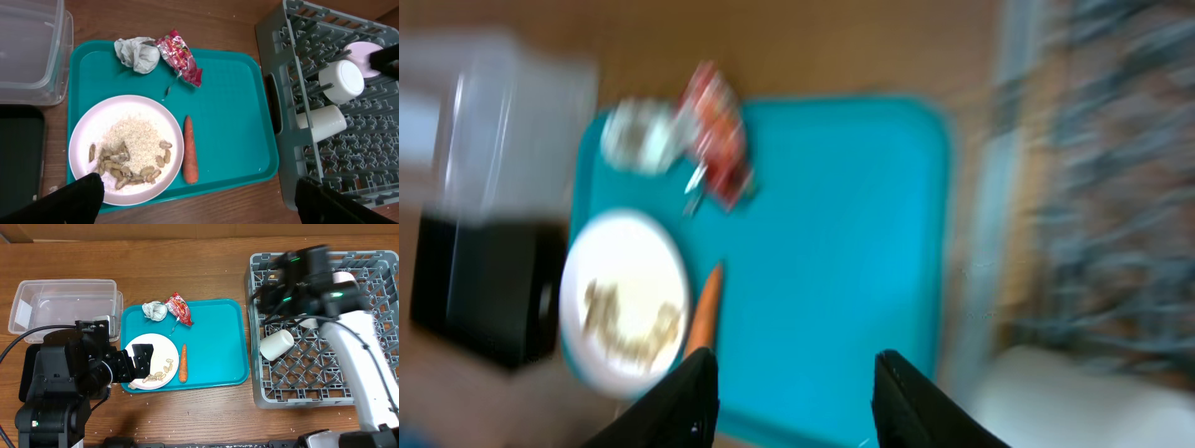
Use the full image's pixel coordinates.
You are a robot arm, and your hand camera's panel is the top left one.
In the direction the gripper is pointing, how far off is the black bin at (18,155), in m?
The forward distance from the fingertips along the tool axis to the black bin at (18,155) is 0.173 meters.
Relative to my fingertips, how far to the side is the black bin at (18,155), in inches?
The lateral offset of the black bin at (18,155) from the gripper fingertips is 10.8 inches to the left.
